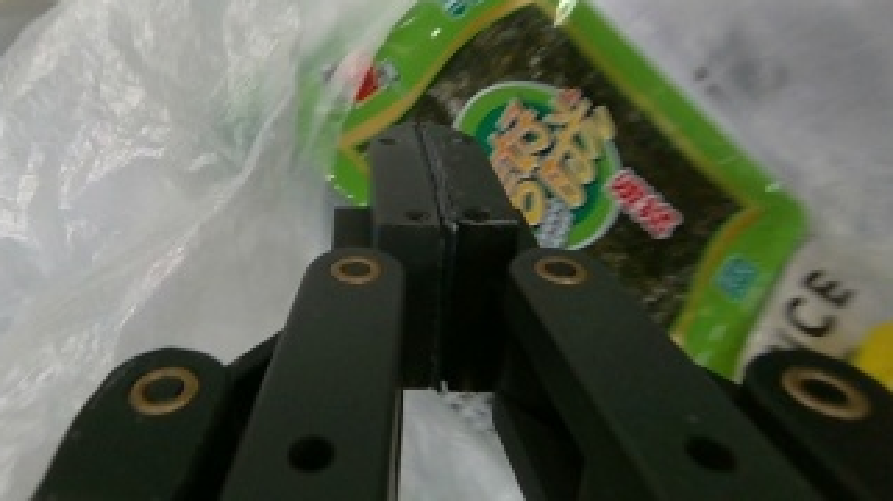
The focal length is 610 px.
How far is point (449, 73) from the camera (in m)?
0.173
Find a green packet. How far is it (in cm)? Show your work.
Pixel: (504, 62)
Opposite edges: (385, 45), (793, 249)
Size in pixels = √((793 − 385)² + (249 − 45)²) = 456 px
Physical size ≈ 13.0 cm
Distance from the camera = focal length × physical size ÷ size in pixels = 610 × 13.0 ÷ 456 = 17.4 cm
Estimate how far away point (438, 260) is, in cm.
8.0
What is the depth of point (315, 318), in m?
0.064
